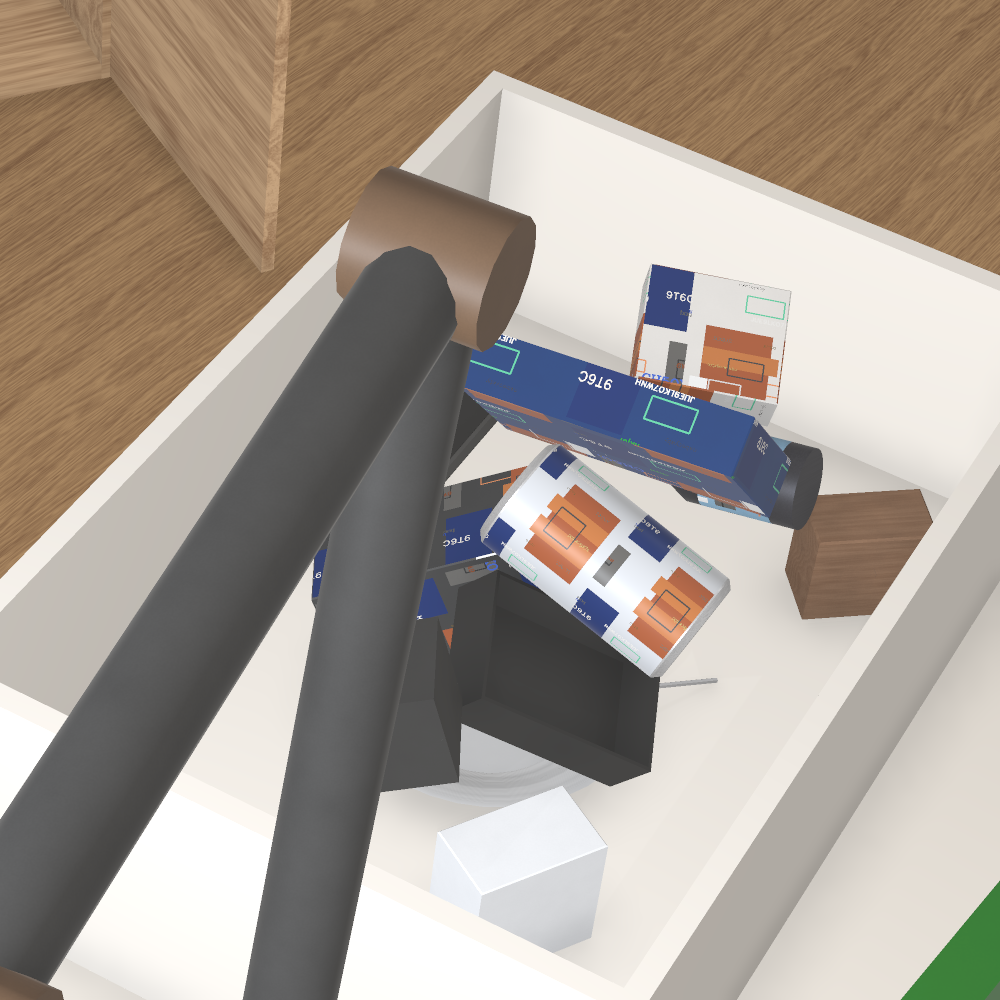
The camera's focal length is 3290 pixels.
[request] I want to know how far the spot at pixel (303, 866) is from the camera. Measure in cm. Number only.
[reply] 136
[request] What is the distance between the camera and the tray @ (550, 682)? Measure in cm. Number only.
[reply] 178
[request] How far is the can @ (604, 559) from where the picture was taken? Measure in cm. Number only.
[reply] 170
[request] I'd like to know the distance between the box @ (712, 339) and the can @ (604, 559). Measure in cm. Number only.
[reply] 23
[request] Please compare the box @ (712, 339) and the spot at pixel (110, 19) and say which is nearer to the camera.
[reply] box @ (712, 339)
